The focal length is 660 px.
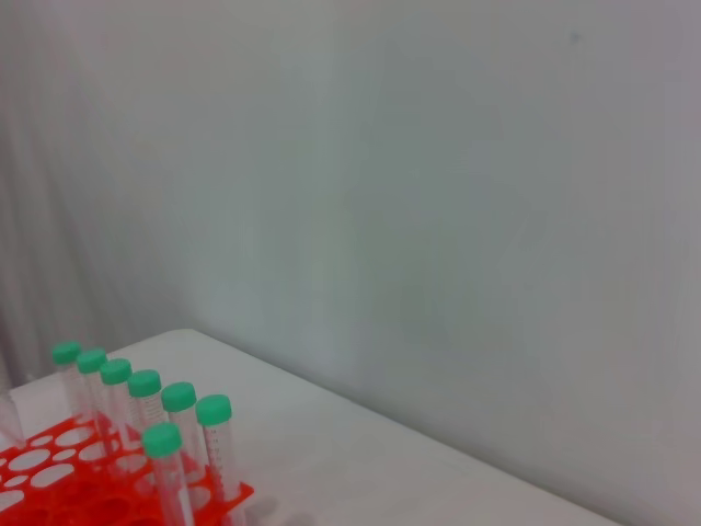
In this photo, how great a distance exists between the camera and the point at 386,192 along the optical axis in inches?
19.99

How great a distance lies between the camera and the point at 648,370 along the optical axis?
0.41m

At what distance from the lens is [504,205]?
1.441 feet

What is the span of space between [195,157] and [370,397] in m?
0.30

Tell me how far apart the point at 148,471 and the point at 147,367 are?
0.911 ft

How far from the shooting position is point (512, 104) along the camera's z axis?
0.41 metres

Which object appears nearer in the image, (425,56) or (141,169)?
(425,56)

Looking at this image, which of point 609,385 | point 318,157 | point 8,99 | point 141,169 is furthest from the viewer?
point 8,99

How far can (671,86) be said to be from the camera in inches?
13.75

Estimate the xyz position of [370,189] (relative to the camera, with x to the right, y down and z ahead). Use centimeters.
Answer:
(1.0, -5.9, 51.8)

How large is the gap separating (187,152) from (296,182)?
0.562 feet

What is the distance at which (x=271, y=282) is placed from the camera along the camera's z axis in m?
0.65

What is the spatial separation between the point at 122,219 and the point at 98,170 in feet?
0.24

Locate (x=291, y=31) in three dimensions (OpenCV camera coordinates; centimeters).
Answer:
(-5.2, -18.5, 52.9)

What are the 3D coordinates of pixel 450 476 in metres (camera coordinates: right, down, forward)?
(0.068, 0.156, 0.493)

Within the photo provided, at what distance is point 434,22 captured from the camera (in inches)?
17.12

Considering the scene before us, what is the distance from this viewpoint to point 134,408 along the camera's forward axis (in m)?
0.44

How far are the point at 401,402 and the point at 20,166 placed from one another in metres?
0.77

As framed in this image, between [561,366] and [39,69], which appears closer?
[561,366]

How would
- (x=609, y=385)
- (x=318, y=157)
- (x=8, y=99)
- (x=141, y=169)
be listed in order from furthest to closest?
(x=8, y=99) > (x=141, y=169) > (x=318, y=157) > (x=609, y=385)

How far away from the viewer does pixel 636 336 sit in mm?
404

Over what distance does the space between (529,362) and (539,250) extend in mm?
84
